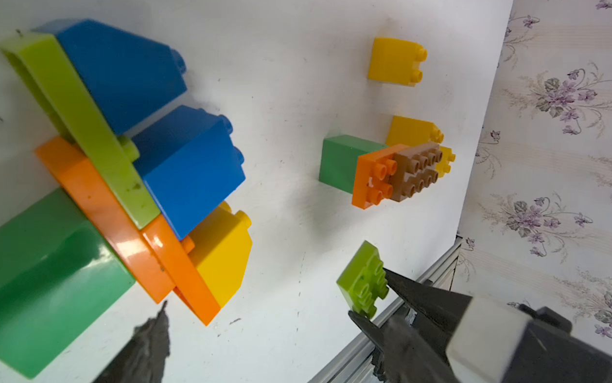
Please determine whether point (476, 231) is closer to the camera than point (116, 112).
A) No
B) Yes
A) No

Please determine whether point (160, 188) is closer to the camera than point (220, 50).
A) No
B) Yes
B) Yes

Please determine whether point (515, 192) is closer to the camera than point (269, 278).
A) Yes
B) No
B) No

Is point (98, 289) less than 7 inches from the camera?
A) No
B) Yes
B) Yes

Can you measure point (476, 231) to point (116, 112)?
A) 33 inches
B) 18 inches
A) 33 inches

